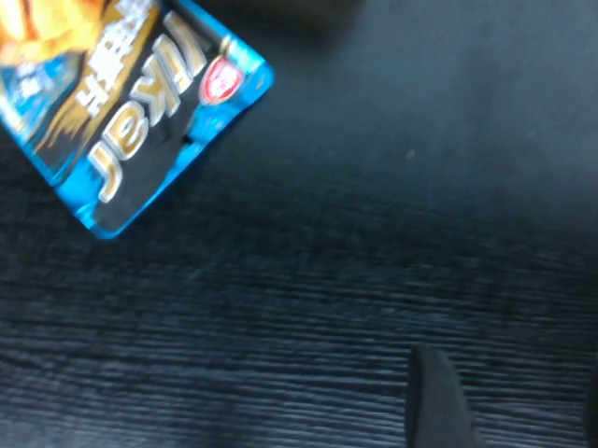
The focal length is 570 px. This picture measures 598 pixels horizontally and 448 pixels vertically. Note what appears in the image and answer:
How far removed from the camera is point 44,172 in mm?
307

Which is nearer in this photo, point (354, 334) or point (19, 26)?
point (19, 26)

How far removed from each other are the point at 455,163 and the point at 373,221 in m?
0.075

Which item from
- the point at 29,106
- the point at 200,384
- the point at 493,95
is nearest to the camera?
the point at 29,106

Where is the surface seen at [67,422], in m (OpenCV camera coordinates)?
(-0.136, 0.111, 0.340)

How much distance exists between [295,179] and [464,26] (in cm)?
16.9

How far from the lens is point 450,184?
1.318 ft

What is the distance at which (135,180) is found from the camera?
316 mm

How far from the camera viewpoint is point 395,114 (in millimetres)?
394

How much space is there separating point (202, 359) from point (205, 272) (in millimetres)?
55

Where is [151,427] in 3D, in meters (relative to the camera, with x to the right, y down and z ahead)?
(-0.089, 0.117, 0.351)

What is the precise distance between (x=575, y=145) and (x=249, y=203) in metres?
0.250

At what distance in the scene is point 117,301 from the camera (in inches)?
13.71

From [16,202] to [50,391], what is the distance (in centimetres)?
11.4

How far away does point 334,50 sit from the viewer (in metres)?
0.387

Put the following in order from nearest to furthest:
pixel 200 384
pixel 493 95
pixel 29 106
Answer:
pixel 29 106
pixel 200 384
pixel 493 95

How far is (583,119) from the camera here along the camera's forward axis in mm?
429

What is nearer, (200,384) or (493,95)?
(200,384)

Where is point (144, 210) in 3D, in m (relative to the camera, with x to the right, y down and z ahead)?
(-0.086, -0.015, 0.319)

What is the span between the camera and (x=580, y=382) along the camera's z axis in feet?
1.381

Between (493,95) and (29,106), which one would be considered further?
(493,95)

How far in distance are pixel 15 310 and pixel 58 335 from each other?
2.8 centimetres

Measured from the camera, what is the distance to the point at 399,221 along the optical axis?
1.286 feet
